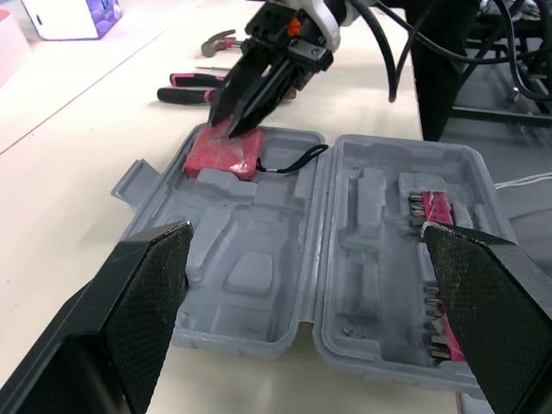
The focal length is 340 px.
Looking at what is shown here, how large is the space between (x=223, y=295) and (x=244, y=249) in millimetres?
36

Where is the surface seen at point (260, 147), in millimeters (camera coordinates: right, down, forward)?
(-13, -50, 294)

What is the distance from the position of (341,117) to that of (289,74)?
110 millimetres

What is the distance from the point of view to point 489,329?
0.228ft

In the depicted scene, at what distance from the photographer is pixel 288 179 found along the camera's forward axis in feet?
0.913

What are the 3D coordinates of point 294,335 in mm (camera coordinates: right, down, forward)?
(9, 67, 175)

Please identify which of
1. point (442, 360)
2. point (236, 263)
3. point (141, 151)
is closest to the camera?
point (442, 360)

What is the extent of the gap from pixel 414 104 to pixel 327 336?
12.10 inches

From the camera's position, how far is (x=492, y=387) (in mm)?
69

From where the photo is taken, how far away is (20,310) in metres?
0.203

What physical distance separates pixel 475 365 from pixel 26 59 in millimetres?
611

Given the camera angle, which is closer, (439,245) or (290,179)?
(439,245)

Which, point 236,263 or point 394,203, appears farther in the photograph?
point 394,203

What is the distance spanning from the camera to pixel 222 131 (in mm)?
294

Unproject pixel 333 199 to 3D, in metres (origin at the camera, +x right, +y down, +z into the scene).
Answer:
(0.041, -0.005, 0.246)

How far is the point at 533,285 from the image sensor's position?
0.204 ft

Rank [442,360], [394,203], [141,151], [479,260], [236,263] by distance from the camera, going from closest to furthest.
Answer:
[479,260] → [442,360] → [236,263] → [394,203] → [141,151]

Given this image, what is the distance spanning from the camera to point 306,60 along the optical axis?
254 millimetres

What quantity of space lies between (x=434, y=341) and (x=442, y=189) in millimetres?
120

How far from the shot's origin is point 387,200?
25.5 cm

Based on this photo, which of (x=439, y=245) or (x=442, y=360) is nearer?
(x=439, y=245)

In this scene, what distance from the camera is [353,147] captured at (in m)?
0.293

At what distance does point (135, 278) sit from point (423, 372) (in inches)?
5.82
